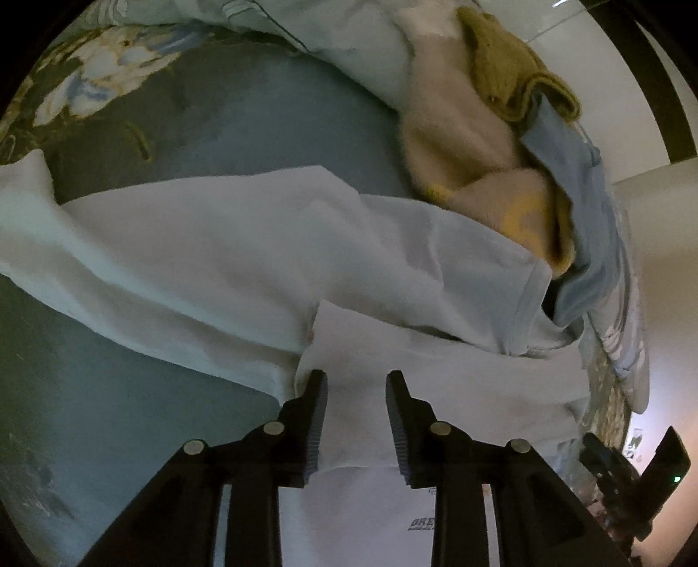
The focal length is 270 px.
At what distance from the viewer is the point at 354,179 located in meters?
0.181

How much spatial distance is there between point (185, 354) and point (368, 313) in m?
0.108

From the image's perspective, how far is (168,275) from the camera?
0.380ft

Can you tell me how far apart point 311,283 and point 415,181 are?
128 millimetres

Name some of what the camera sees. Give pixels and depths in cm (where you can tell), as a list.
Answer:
- blue floral bedspread (262,114): 15.7 cm
- white T-shirt (227,244): 13.1 cm
- olive knit (515,79)

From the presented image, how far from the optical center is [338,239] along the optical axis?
14.9cm

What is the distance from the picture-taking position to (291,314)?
142 millimetres

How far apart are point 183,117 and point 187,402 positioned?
0.631 feet

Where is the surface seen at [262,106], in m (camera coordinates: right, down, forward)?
(-0.069, -0.152, 0.158)

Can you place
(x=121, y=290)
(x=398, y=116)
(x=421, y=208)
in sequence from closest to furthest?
(x=121, y=290) < (x=421, y=208) < (x=398, y=116)

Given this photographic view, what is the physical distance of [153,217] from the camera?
116mm

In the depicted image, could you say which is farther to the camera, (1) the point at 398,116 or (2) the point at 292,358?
(1) the point at 398,116

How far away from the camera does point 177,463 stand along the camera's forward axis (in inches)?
2.28

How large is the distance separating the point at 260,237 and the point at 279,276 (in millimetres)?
24

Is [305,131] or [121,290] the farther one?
[305,131]

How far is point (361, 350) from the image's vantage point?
151 millimetres

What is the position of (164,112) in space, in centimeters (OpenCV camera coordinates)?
(-14.0, -14.2, 12.3)

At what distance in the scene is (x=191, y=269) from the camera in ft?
0.401
